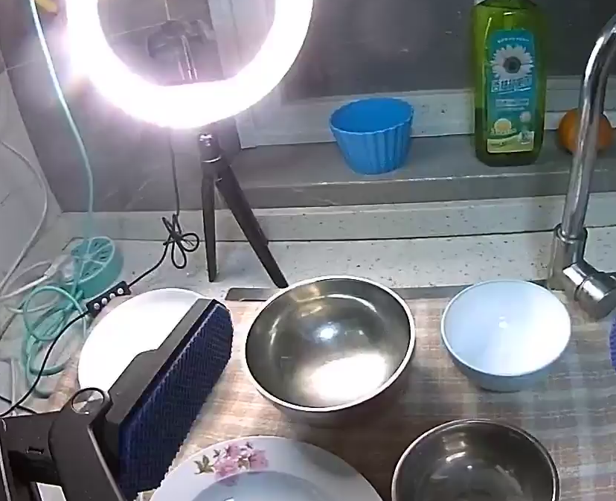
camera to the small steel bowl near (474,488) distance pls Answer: 291 mm
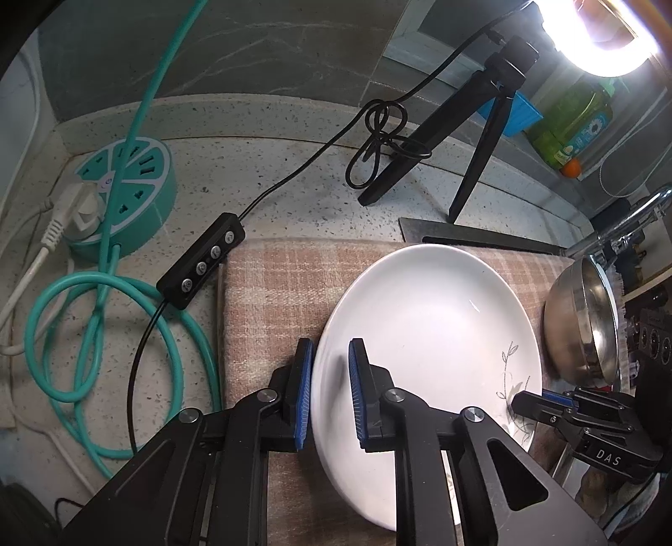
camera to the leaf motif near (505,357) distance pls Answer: 159 mm
